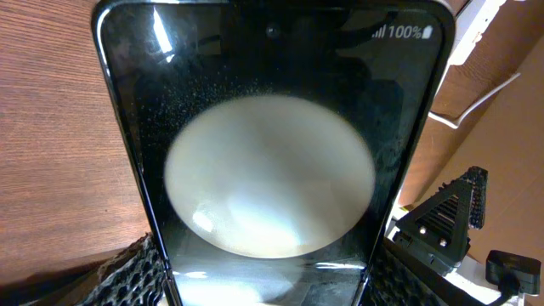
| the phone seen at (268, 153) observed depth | 67 millimetres |
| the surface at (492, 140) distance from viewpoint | 708 millimetres |
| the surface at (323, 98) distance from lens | 61 millimetres |
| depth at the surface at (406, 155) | 68 millimetres |
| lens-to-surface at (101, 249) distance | 297 millimetres |
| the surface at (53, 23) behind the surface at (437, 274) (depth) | 107 millimetres |
